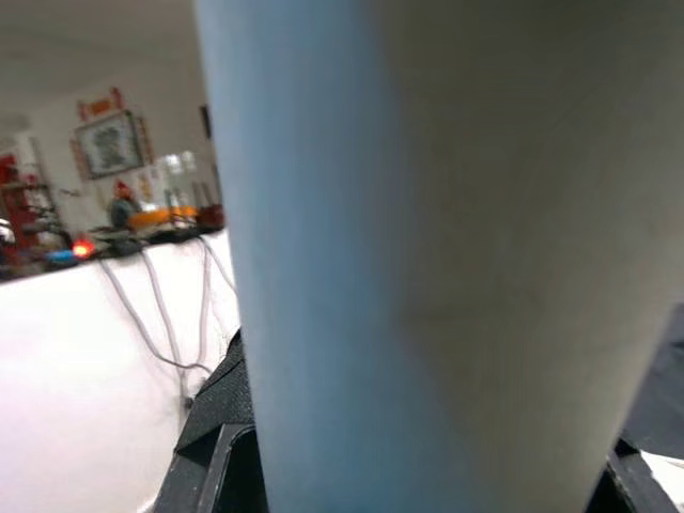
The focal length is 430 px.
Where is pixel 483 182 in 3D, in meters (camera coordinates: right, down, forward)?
(0.015, -0.007, 0.046)

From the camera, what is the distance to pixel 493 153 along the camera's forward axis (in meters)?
0.045

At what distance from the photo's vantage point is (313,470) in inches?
2.41

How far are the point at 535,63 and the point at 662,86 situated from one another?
0.014m

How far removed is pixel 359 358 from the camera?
0.175 ft

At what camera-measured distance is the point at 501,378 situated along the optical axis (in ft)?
0.172

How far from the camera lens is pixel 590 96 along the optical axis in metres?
0.044

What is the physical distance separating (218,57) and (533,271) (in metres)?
0.044

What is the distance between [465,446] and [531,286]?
0.024m

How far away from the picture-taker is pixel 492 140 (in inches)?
1.76

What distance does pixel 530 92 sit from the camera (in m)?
0.044

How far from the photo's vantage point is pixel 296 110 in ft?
0.152

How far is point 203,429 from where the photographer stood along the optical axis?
0.071 m

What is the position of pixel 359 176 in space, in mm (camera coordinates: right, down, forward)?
(2, -8, 47)

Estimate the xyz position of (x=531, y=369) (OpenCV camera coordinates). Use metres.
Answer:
(0.023, 0.015, 0.052)

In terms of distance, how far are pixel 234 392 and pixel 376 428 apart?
0.030m

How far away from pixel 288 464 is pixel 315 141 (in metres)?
0.047
